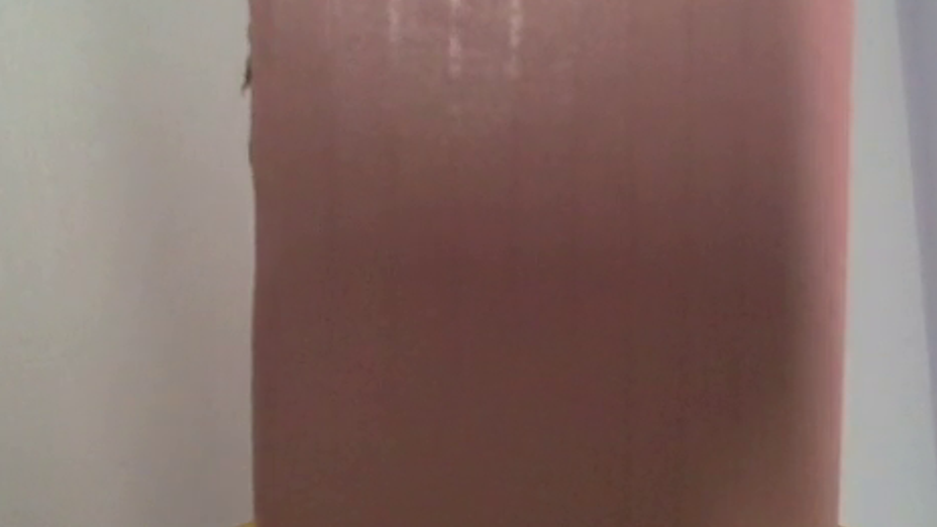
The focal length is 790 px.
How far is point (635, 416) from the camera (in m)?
0.052
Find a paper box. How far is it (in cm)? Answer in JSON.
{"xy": [550, 253], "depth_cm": 5.2}
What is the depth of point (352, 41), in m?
0.051
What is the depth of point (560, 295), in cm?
5.2
